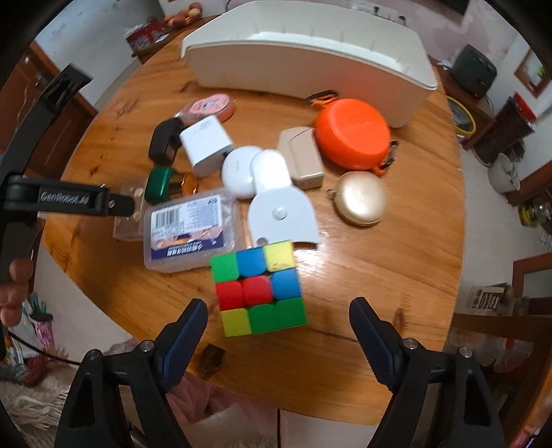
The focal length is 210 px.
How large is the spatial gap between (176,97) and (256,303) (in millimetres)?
308

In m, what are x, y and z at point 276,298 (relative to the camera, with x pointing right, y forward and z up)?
(-0.002, 0.124, -0.033)

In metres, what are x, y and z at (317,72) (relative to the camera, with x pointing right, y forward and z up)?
(0.038, 0.161, 0.173)

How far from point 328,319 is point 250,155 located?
0.157 m

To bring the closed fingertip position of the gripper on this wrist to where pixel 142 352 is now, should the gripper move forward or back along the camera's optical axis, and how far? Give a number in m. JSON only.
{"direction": "back", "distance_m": 0.063}

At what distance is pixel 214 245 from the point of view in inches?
5.97

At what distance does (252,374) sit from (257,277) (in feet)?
0.336

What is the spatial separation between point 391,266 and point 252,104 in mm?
236

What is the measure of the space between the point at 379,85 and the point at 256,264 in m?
0.200

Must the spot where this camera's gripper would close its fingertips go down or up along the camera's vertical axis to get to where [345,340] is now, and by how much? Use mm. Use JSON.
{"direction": "down", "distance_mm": 46}

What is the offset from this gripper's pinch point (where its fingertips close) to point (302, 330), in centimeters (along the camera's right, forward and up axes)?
(1.8, 3.8, -3.6)

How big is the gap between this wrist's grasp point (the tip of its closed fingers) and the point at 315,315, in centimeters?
5.4

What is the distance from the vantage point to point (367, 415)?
0.472ft

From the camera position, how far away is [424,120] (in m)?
0.205

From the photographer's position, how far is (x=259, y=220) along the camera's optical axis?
16.0 centimetres

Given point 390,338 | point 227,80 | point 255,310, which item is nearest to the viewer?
point 390,338

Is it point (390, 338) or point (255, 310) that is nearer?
point (390, 338)

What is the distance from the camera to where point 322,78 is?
0.551 ft

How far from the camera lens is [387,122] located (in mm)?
192

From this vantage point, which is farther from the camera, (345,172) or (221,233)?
(345,172)

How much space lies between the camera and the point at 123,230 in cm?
16.8

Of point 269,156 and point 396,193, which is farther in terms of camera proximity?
point 396,193

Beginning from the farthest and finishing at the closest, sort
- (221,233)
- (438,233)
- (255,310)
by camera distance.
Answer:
(438,233), (221,233), (255,310)

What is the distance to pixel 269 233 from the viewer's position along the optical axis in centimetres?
16.1

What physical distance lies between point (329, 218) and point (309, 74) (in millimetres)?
154

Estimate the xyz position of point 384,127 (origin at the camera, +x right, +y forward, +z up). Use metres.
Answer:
(0.097, 0.159, 0.108)

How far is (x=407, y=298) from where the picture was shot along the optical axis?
0.165 metres
